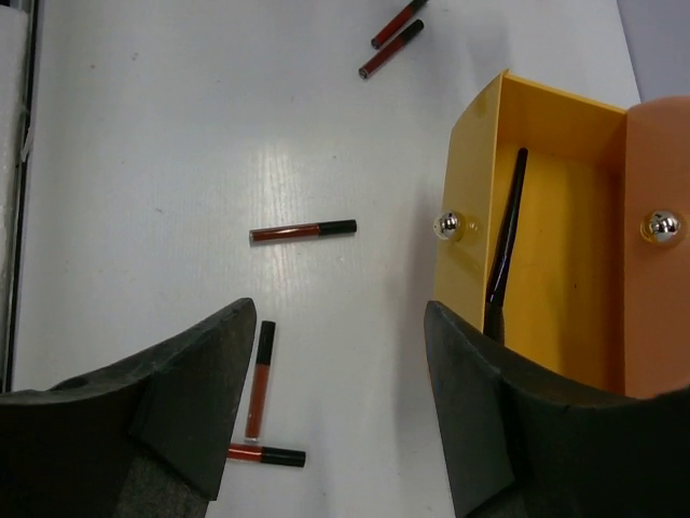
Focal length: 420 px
Of point (575, 354) and point (323, 17), which sits deeper in the scene? point (323, 17)
From where this photo was taken, how far away is point (501, 277)? [m] No need to be exact. Number only. 0.33
distance from camera to point (228, 332)? [m] No need to be exact. Number only. 0.12
what is distance of the open yellow drawer @ (561, 130) to the camera
[m] No need to be exact. Number only. 0.34
What depth does the camera see point (321, 147) at? [m] No need to be exact. Number only. 0.44
Give the depth of point (150, 462) relative to the camera. [m] No need to be exact. Number only. 0.08
